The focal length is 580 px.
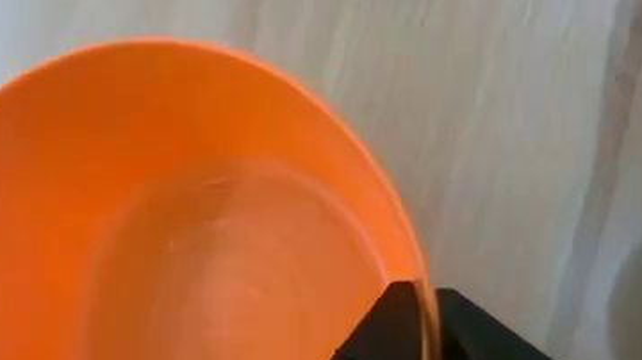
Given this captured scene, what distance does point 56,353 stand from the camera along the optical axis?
6.05 inches

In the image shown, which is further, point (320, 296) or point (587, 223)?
point (587, 223)

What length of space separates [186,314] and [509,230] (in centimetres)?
18.3

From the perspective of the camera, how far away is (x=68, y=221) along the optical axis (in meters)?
0.155

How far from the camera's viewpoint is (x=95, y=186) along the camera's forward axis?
154 mm

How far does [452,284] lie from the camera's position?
11.28 inches

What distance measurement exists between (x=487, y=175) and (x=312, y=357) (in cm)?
17.8

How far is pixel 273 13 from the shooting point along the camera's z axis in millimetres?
335

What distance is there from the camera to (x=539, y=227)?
0.922ft

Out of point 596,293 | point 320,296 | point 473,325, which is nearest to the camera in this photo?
point 473,325

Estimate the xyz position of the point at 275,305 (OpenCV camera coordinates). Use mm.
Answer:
(-11, 33, 150)

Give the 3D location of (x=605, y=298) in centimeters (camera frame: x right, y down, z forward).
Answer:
(13.9, 5.8, 26.8)

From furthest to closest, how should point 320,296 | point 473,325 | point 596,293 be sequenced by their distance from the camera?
point 596,293 > point 320,296 > point 473,325

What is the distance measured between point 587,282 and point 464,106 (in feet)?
0.359

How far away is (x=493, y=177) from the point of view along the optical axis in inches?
11.46

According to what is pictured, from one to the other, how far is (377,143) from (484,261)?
0.083 metres

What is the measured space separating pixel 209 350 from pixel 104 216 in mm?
45

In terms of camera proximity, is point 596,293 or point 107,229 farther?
point 596,293

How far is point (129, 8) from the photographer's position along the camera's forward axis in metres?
0.357

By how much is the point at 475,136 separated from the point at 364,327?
0.755 ft

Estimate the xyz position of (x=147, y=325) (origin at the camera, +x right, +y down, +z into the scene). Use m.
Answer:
(-0.046, 0.039, 0.158)

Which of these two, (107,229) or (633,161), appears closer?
(107,229)

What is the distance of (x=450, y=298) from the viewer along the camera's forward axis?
3.79 inches
